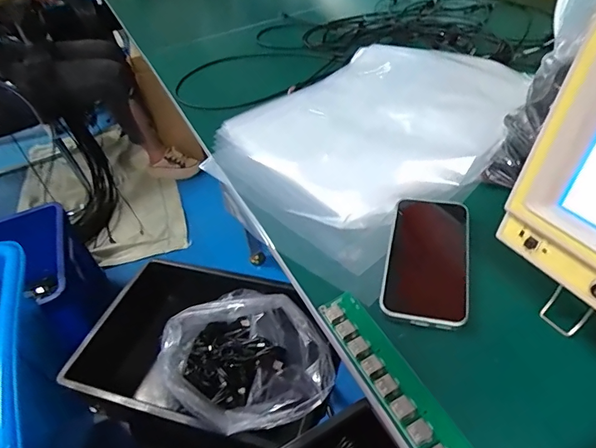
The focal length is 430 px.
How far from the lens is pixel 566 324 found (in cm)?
35.8

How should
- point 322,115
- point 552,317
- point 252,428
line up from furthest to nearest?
1. point 322,115
2. point 252,428
3. point 552,317

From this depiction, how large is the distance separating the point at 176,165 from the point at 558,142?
177.8 cm

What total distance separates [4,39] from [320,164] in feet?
4.709

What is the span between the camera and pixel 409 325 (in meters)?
0.380

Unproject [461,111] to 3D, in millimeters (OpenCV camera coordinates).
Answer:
(218, -151, 565)

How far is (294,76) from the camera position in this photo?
861 mm

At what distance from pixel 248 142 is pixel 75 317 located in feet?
2.642

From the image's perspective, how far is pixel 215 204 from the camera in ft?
5.465

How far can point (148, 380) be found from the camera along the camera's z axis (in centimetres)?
69.2

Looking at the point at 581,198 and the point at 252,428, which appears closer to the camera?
the point at 581,198

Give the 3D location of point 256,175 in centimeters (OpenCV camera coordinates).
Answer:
(-5.3, -6.3, 55.5)

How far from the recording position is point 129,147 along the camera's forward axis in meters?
2.028

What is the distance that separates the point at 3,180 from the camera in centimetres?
193.8

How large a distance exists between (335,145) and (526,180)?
303 millimetres

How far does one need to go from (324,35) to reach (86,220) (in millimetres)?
1255

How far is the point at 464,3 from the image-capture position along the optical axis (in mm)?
994

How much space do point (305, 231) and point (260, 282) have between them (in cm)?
24.4

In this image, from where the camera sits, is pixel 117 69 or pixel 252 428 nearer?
pixel 252 428

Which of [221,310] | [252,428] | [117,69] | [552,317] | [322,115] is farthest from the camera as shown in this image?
[117,69]

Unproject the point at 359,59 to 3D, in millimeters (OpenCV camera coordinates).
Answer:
(110, -292, 759)

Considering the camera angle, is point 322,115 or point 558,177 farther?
point 322,115

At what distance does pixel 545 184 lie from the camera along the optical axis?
281 millimetres
